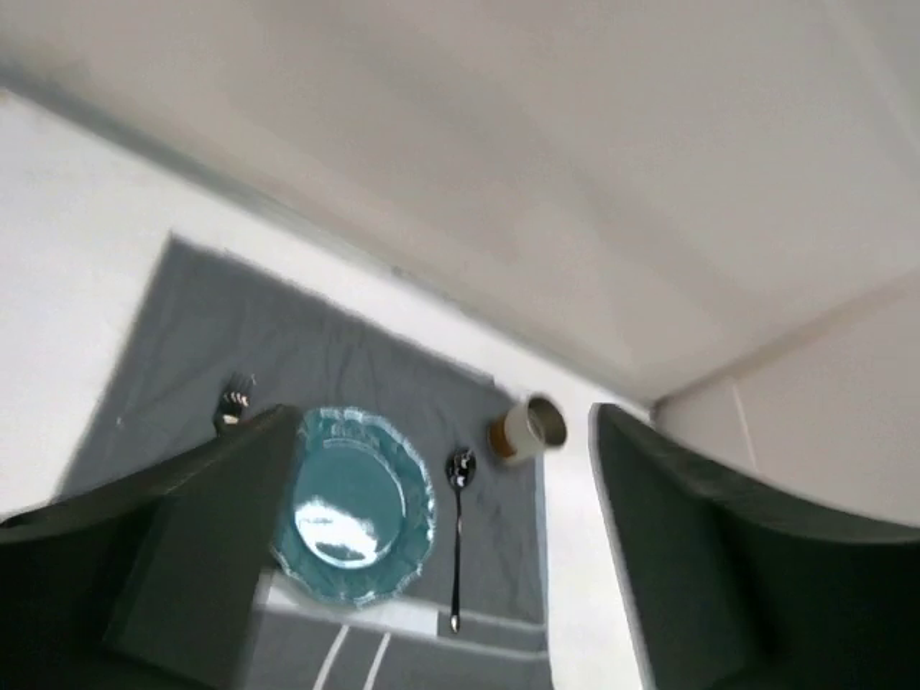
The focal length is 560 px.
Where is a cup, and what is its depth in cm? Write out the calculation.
Position in the image: (528, 430)
Opposite edges: (492, 448), (562, 413)
Apparent size = √((562 - 492)² + (448 - 413)²) = 78 px
Real size ≈ 10.4 cm
Depth = focal length × real size / apparent size = 560 × 10.4 / 78 = 74.7 cm
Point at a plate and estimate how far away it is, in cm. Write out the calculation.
Position in the image: (355, 532)
Opposite edges: (340, 603), (381, 417)
Apparent size = √((381 - 340)² + (603 - 417)²) = 190 px
Real size ≈ 20.2 cm
Depth = focal length × real size / apparent size = 560 × 20.2 / 190 = 59.5 cm
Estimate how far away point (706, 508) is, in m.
0.082
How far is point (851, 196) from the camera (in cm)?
71.7
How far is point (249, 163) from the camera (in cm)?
66.6
